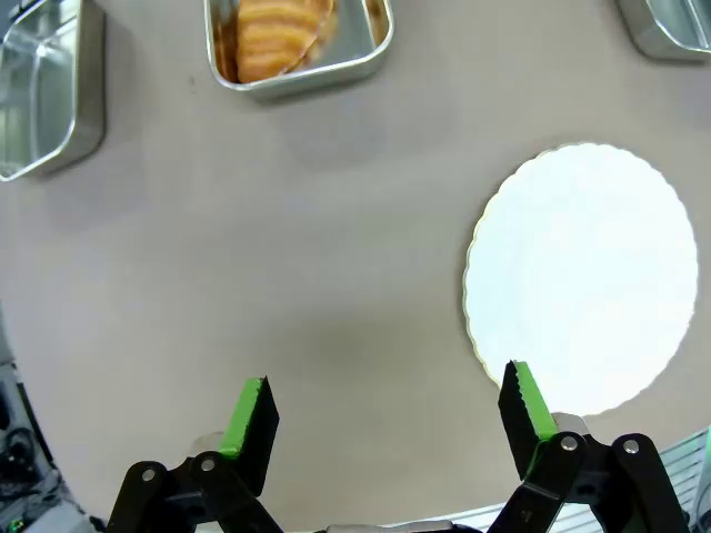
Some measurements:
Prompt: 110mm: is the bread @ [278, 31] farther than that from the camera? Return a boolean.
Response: True

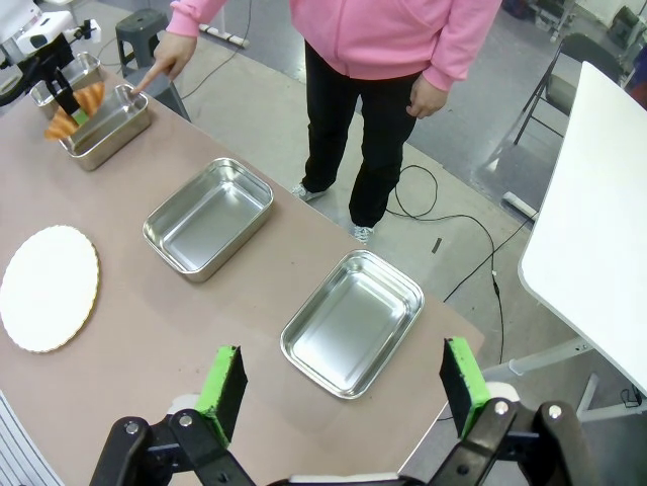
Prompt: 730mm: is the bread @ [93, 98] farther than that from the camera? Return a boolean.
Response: False

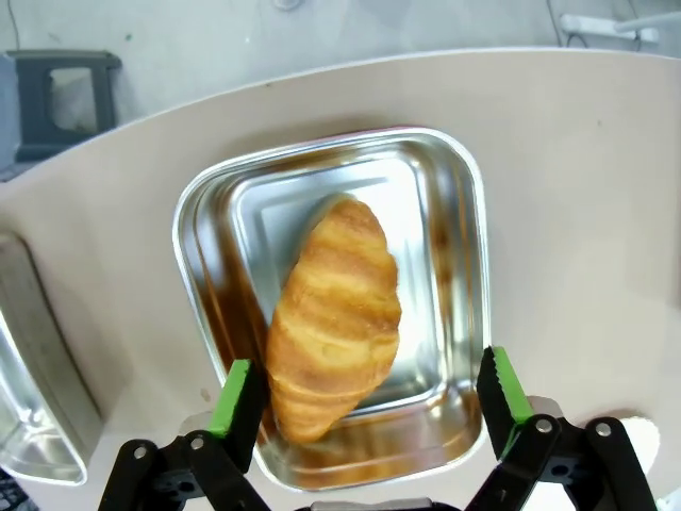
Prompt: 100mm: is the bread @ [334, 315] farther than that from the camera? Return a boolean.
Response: True

